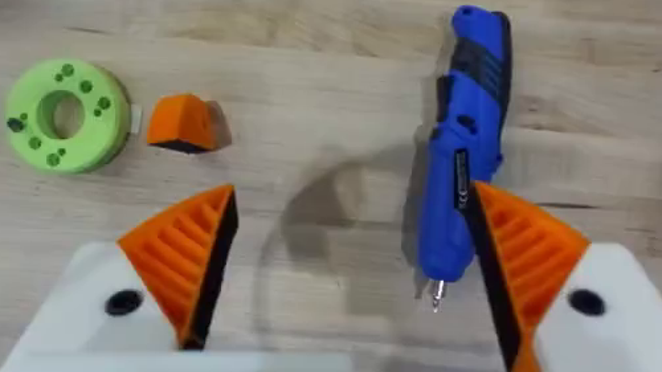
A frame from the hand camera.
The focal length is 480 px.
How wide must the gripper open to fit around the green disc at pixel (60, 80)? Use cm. 9.2 centimetres.
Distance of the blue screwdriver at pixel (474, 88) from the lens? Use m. 0.352 metres.
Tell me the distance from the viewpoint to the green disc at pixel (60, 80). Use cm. 37.3 centimetres.
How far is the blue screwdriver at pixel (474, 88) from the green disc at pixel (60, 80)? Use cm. 31.5 centimetres.
